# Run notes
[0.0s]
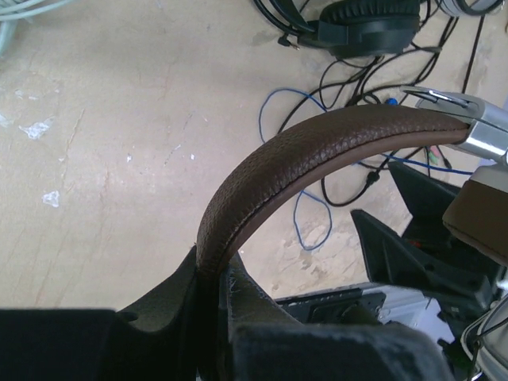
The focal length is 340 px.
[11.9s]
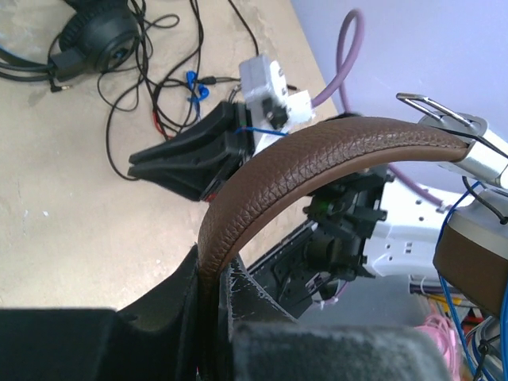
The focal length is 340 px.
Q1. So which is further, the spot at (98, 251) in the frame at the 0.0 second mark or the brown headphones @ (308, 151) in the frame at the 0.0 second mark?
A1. spot at (98, 251) in the frame at the 0.0 second mark

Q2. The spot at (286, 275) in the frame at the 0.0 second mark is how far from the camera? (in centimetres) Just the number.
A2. 55.1

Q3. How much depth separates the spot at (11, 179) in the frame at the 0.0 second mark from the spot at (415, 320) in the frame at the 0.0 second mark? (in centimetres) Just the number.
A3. 54.3

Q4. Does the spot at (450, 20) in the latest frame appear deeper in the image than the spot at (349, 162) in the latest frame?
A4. Yes

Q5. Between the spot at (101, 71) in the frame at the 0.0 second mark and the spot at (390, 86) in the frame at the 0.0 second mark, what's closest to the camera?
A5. spot at (101, 71) in the frame at the 0.0 second mark

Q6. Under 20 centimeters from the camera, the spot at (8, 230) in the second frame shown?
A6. No

